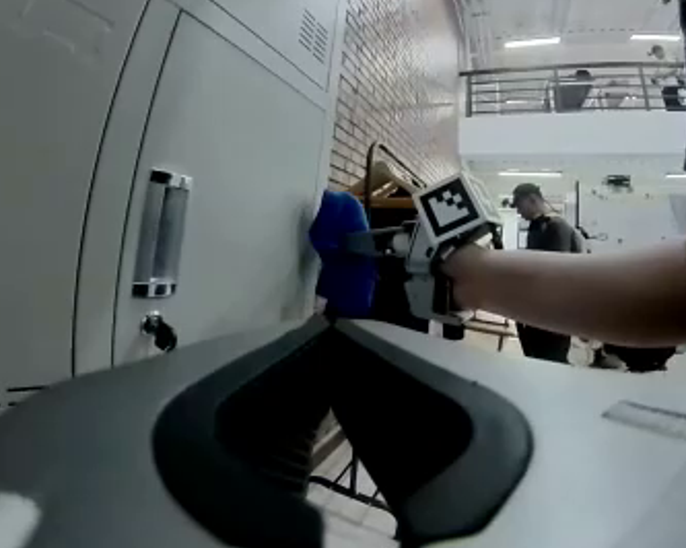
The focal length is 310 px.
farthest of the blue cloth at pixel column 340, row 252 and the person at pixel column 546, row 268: The blue cloth.
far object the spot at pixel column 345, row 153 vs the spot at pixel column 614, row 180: The spot at pixel column 614, row 180.
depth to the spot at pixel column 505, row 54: 4.13 m.
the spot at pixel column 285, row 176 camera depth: 0.36 m.
